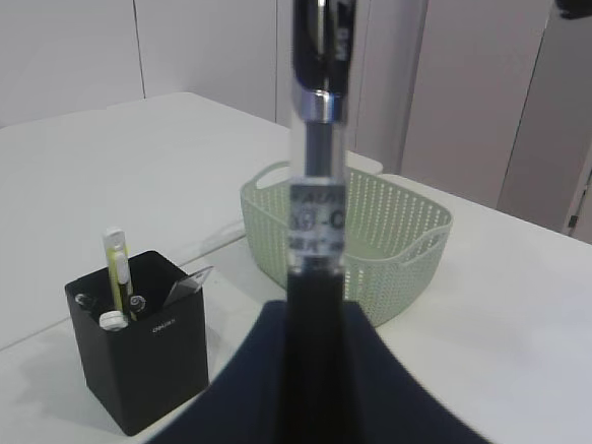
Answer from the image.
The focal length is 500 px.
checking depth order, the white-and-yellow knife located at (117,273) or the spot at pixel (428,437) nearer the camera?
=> the spot at pixel (428,437)
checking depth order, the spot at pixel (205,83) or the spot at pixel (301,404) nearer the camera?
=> the spot at pixel (301,404)
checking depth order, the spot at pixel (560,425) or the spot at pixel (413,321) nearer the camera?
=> the spot at pixel (560,425)
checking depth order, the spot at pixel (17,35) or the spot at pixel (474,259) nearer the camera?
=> the spot at pixel (474,259)
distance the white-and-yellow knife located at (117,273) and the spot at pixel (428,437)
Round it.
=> 0.36 m
